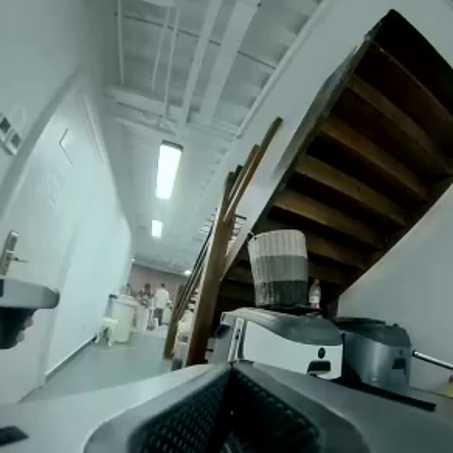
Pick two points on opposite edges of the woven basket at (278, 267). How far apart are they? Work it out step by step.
Physical size ≈ 33.4 cm
Opposite edges: (251, 272), (308, 268)
Size in the image = √((308 - 251)² + (272 - 268)²) = 57 px
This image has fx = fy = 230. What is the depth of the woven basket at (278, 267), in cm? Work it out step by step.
Depth = focal length · physical size / size in the image = 230 · 33.4 / 57 = 134.8 cm
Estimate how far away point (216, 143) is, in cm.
218.4
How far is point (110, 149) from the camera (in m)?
2.02
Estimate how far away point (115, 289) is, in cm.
381.7
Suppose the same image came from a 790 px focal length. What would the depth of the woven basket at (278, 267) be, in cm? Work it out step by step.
Depth = focal length · physical size / size in the image = 790 · 33.4 / 57 = 462.9 cm
